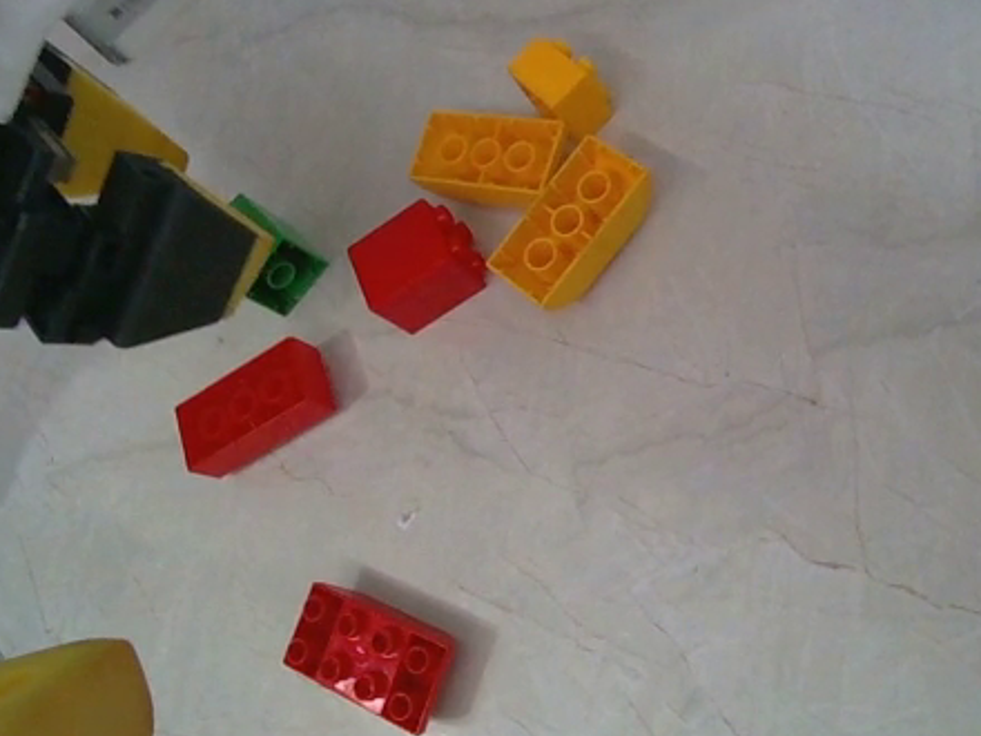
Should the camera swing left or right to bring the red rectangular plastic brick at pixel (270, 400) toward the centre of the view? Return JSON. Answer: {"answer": "left"}
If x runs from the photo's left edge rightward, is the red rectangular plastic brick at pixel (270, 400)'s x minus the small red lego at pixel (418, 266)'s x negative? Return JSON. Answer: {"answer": "yes"}
